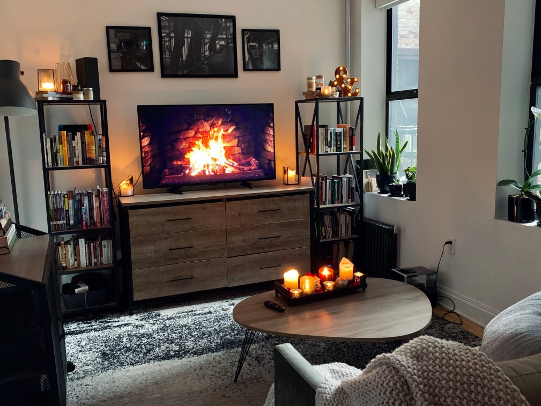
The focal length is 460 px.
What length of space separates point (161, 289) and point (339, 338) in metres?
1.75

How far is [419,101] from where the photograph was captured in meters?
3.43

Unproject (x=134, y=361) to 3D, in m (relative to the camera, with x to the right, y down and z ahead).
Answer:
(-0.77, 0.90, 2.63)

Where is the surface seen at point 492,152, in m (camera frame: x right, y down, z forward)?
(1.35, -0.31, 2.86)

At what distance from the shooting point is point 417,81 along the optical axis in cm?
379

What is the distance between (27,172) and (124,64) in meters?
1.10

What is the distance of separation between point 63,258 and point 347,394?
270 cm

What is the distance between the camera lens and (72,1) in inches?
132

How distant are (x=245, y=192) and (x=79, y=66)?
4.95 feet

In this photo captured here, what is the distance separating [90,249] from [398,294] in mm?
2132

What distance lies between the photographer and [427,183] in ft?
11.3

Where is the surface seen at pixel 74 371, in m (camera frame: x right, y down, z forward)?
(-1.07, 0.92, 2.52)

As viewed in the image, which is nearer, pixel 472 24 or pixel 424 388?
pixel 424 388

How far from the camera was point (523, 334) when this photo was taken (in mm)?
1394

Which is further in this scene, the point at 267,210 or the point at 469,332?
the point at 267,210

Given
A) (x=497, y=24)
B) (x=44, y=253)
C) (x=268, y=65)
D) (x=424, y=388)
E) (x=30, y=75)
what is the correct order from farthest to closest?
(x=268, y=65) > (x=30, y=75) > (x=497, y=24) > (x=44, y=253) > (x=424, y=388)

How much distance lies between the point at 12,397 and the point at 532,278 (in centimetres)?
264

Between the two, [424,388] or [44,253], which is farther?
[44,253]

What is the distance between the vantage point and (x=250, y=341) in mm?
2456

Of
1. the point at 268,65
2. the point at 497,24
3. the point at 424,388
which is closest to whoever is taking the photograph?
the point at 424,388

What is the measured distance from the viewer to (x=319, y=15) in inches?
161

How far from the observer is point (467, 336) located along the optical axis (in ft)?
9.46

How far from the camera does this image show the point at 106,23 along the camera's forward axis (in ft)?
11.3
